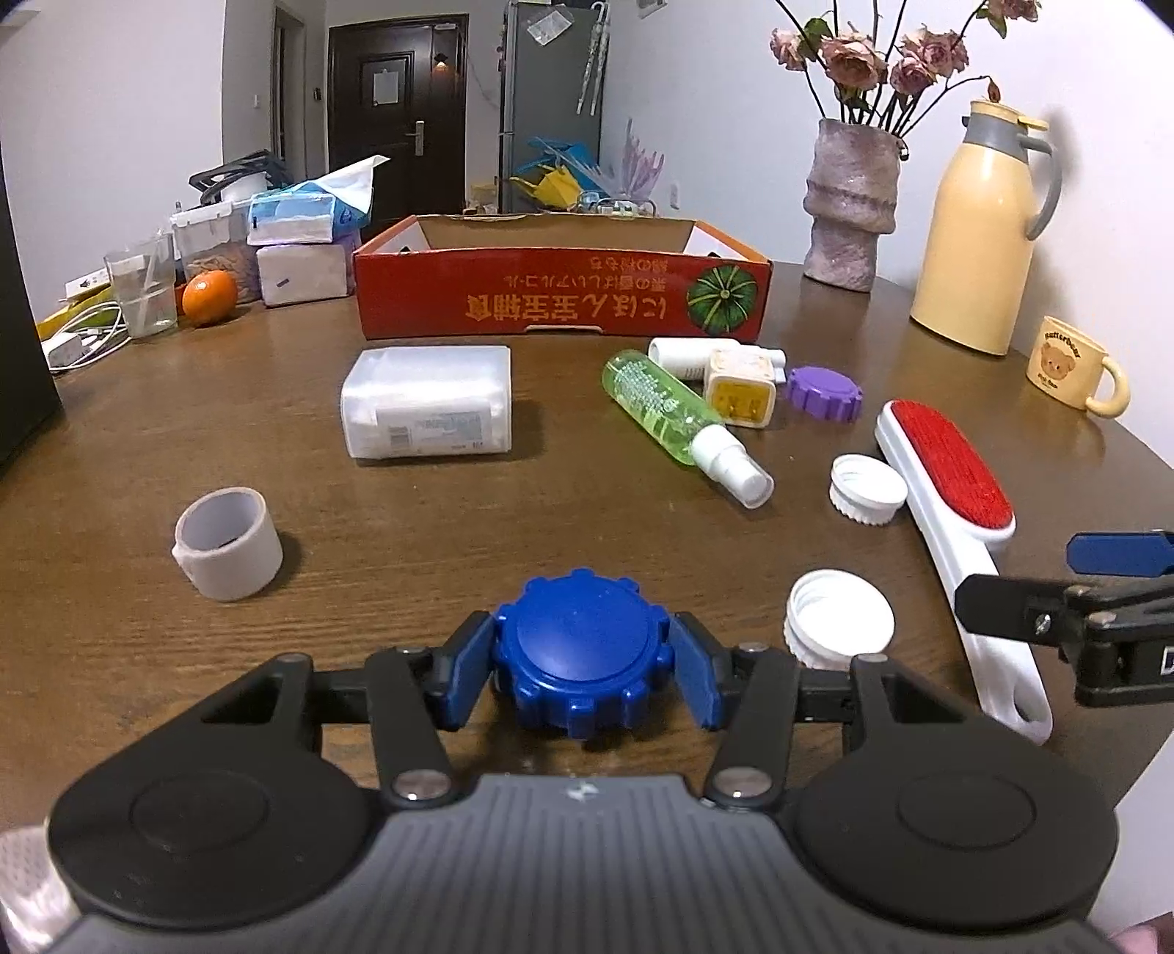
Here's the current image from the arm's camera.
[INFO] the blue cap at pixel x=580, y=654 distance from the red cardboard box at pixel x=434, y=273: 331 millimetres
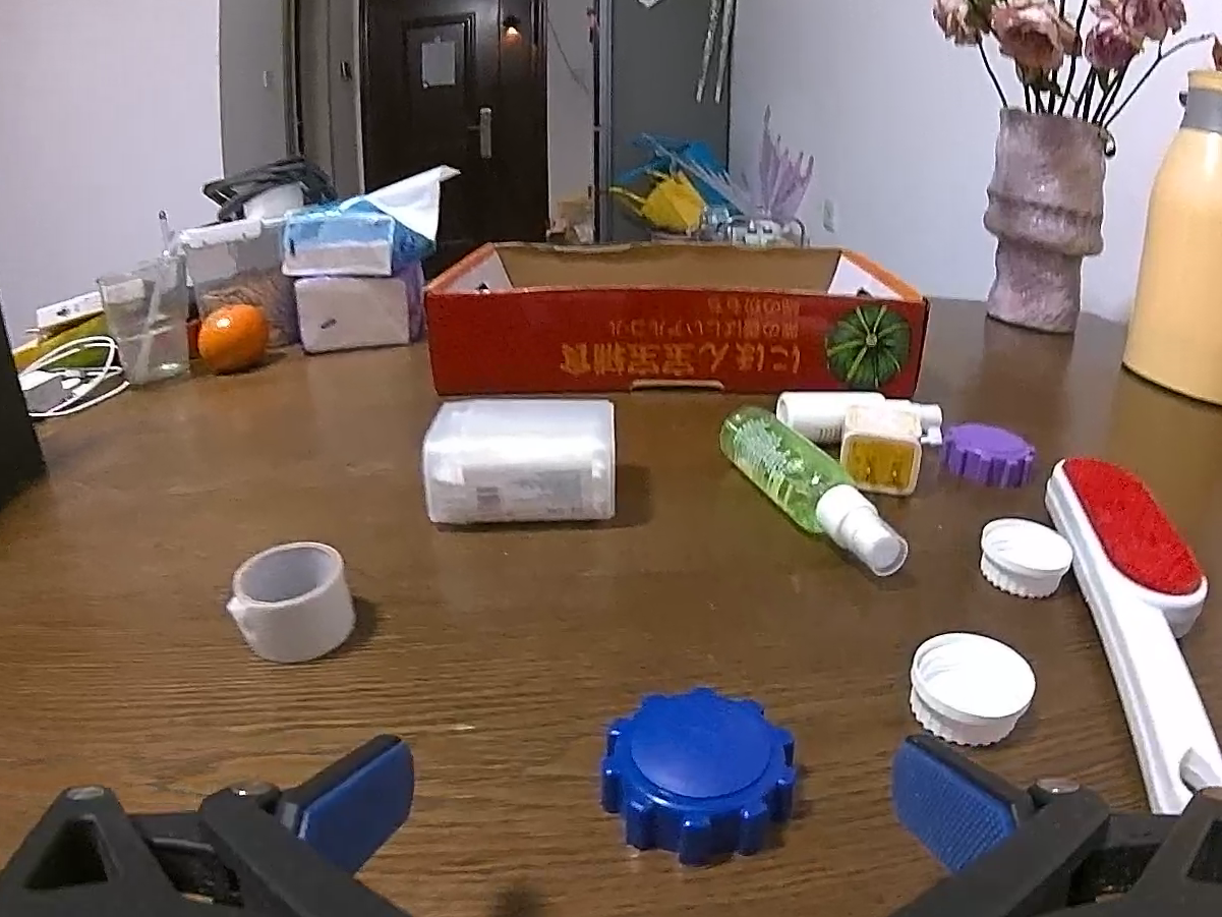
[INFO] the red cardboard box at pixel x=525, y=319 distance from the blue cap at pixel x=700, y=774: 350 millimetres
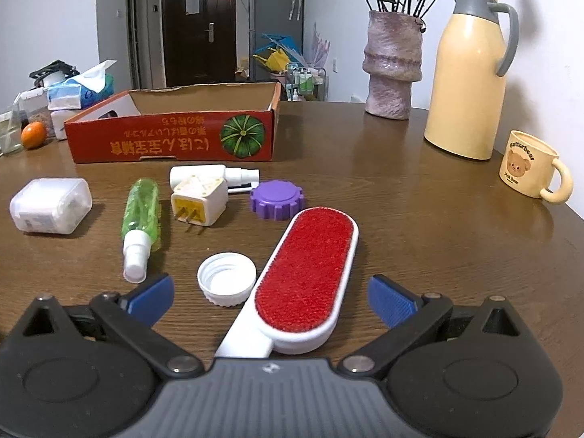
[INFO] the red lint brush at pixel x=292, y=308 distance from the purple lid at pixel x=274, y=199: 137 millimetres
